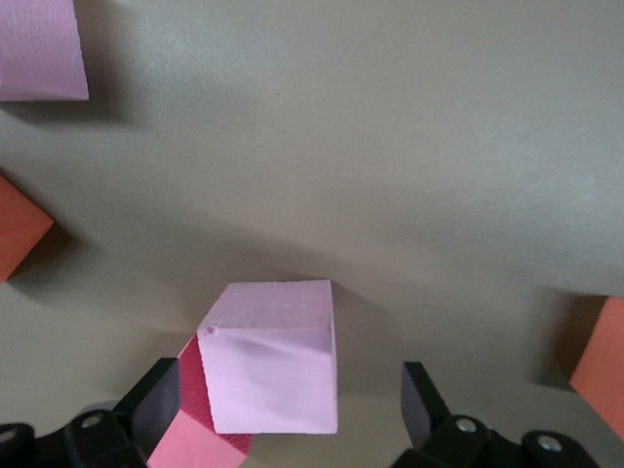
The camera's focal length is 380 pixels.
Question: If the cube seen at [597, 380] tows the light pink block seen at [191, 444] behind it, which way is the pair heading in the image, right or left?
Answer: Right

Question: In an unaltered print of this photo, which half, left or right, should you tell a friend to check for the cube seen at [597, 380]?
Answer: Right

